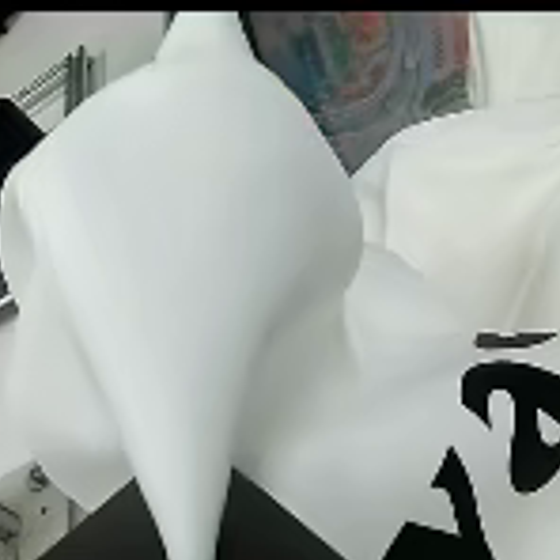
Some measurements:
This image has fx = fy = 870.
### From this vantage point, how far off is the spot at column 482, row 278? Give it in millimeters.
368 millimeters

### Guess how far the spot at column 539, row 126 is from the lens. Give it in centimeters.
37 centimeters

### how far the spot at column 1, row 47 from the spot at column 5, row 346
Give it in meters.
0.55 meters

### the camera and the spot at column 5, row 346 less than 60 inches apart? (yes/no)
yes

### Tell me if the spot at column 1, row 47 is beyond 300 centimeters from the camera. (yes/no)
no

